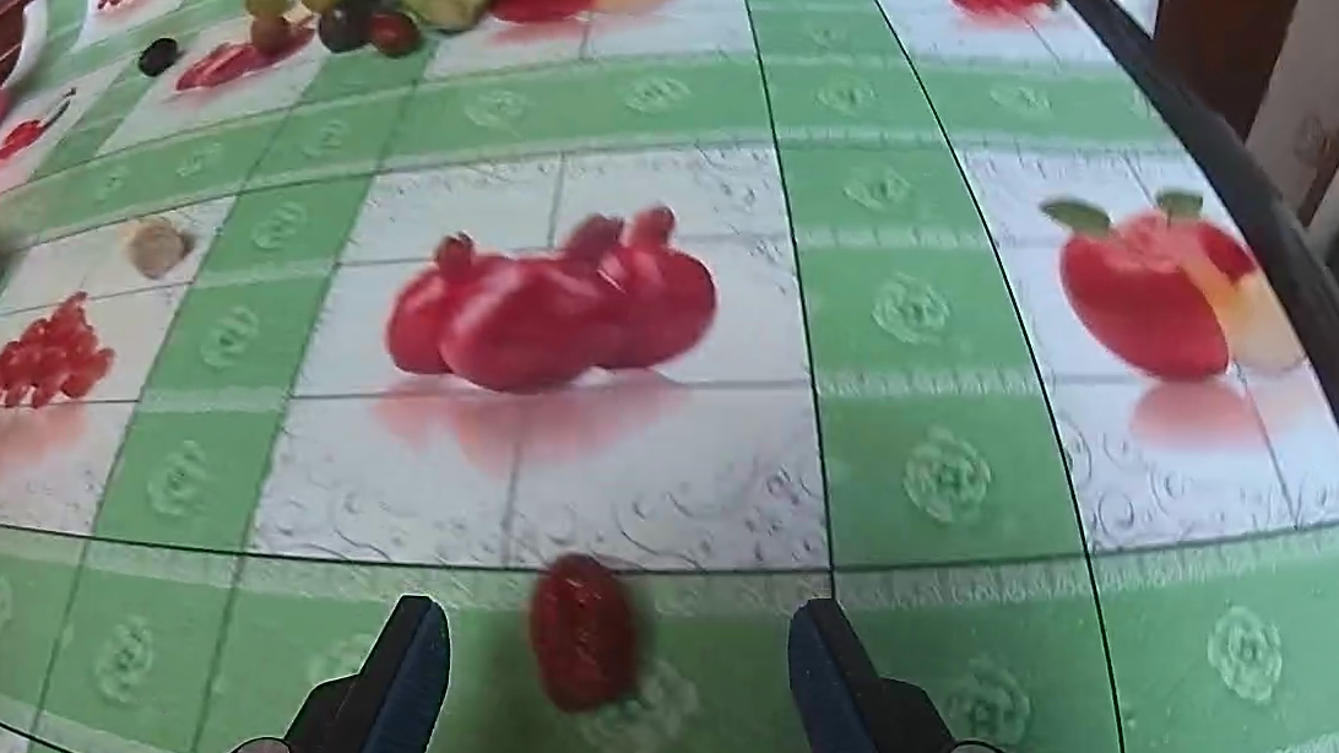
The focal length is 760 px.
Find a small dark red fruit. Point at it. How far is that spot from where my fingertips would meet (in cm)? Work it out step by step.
Where the fingertips would meet: at (615, 625), depth ≈ 12.9 cm
Small dark red fruit: at (581, 646), depth ≈ 14.1 cm
Forward = object depth - fingertip depth = 14.1 - 12.9 = 1.2 cm
Right of the fingertips ≈ -0.6 cm
Down from the fingertips ≈ 0.8 cm
Straight-line distance = √(forward² + right² + down²) = √(1.2² + (-0.6)² + 0.8²) = 1.6 cm
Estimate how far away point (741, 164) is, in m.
0.22
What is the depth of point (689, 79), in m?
0.25
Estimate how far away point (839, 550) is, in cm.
14.7
